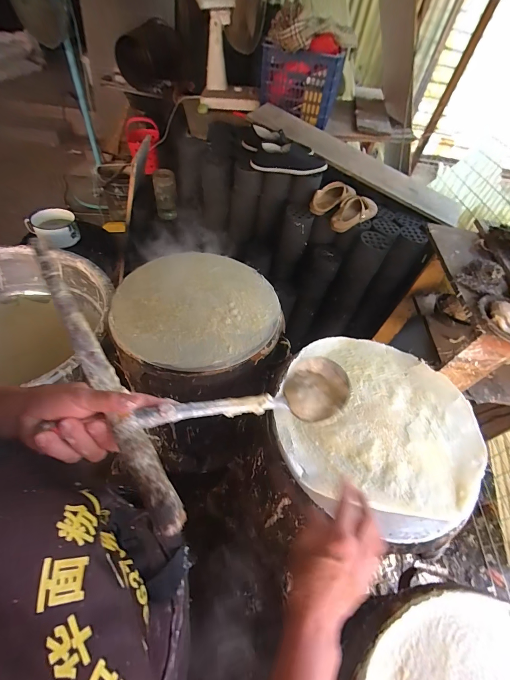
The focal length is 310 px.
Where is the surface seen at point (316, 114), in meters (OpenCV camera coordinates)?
(0.266, -0.979, 1.366)

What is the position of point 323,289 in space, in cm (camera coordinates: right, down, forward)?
(25.0, -18.2, 114.3)

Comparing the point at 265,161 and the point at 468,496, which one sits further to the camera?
the point at 265,161

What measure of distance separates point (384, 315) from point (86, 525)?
116.8 centimetres

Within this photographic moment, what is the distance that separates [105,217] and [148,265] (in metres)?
1.63

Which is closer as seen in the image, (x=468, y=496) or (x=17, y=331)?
(x=468, y=496)

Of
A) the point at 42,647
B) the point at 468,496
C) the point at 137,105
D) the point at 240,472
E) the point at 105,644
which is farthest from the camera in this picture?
the point at 137,105

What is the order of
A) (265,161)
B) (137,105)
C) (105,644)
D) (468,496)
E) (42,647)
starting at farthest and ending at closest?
(137,105)
(265,161)
(468,496)
(105,644)
(42,647)

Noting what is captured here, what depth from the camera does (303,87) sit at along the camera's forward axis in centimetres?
128.8

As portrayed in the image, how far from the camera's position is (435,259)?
104.9 centimetres

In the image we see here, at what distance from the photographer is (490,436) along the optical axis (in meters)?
1.09

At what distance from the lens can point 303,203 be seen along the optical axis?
3.609 feet

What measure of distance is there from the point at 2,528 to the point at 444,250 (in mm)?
1027

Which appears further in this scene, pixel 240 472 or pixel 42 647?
pixel 240 472

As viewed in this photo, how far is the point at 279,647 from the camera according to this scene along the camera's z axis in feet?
0.90

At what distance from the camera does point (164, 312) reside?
0.68m

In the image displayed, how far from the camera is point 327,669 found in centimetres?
27.3

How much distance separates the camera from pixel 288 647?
0.885 ft

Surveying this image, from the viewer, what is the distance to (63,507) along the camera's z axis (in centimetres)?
25.6

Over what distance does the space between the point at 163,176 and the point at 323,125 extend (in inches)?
31.35

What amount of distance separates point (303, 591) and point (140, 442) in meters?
0.21

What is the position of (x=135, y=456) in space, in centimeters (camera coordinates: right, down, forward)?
(-11.0, 10.7, 29.0)

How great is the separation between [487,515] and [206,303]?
5.421 feet
